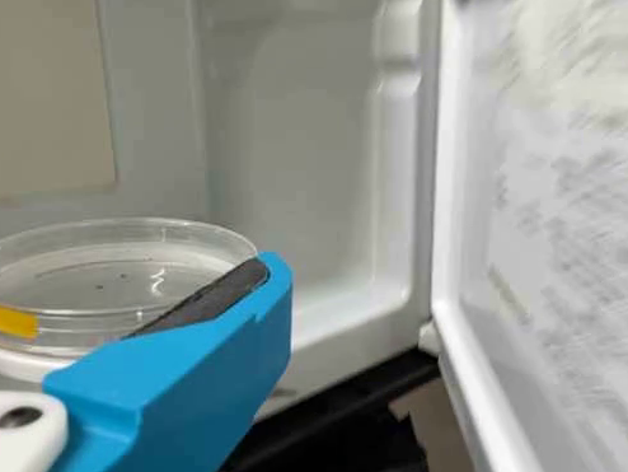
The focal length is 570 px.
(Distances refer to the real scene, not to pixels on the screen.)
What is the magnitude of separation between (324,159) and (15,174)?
23.0cm

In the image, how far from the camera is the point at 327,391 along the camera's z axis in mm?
323

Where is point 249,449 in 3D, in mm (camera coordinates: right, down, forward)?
(-31, 105, 291)

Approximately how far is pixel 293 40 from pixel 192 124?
0.150 meters

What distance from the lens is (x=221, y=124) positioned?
1.599ft

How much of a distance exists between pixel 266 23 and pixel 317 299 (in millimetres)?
206

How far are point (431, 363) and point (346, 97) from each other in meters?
0.173

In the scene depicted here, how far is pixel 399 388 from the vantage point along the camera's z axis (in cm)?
32.6

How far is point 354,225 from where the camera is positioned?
378 mm

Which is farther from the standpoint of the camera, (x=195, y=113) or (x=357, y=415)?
(x=195, y=113)

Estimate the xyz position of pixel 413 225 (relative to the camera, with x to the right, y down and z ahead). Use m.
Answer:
(0.059, -0.006, 0.334)

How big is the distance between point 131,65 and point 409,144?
0.848 feet

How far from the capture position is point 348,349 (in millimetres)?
315

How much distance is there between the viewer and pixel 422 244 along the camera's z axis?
33.7cm

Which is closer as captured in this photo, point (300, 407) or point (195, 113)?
point (300, 407)

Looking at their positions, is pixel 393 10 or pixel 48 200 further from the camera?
pixel 48 200

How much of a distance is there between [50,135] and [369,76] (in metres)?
0.252

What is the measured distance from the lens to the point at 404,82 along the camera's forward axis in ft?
1.062

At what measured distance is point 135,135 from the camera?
19.08 inches

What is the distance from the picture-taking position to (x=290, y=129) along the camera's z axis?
41.4 centimetres

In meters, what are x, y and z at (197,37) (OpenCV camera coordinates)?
(-0.097, -0.166, 0.480)
